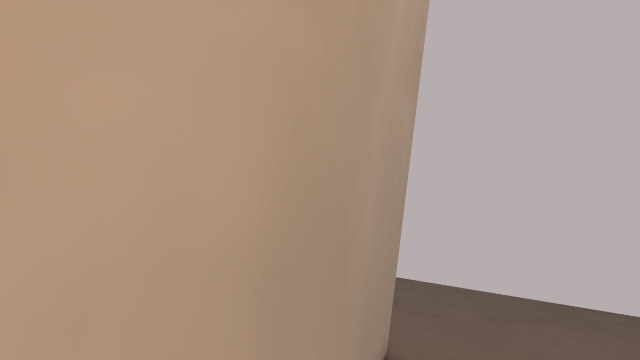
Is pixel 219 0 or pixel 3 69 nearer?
pixel 3 69

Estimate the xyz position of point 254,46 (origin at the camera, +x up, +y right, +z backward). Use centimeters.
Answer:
(5.4, -2.7, -20.1)

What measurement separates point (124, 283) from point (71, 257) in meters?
0.023

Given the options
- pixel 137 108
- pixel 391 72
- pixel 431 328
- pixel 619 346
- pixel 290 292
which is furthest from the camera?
pixel 619 346

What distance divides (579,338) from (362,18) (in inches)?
43.74

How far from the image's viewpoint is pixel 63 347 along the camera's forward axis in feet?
0.386

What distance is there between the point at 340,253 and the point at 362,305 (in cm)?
15.9

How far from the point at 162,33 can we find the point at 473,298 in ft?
5.358

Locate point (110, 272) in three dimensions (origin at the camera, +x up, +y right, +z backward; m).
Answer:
(-0.024, -0.055, -0.131)

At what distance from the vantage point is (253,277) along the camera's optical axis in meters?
0.227

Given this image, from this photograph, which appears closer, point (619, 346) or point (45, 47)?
point (45, 47)

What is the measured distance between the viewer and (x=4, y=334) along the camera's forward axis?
0.332 ft

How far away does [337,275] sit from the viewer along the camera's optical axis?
39.9 centimetres

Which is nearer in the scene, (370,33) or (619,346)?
(370,33)

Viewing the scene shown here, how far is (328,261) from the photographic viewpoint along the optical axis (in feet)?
1.195

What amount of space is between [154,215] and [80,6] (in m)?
0.061

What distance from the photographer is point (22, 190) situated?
0.102 m

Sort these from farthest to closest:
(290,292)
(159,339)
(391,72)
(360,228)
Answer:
(391,72) → (360,228) → (290,292) → (159,339)

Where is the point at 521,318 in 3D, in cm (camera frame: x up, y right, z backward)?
(-37.9, 55.1, -135.6)

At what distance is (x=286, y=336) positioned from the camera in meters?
0.286

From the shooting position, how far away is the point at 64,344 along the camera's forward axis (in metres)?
0.118

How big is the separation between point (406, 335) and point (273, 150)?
83.5 centimetres

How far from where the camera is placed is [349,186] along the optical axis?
405 mm
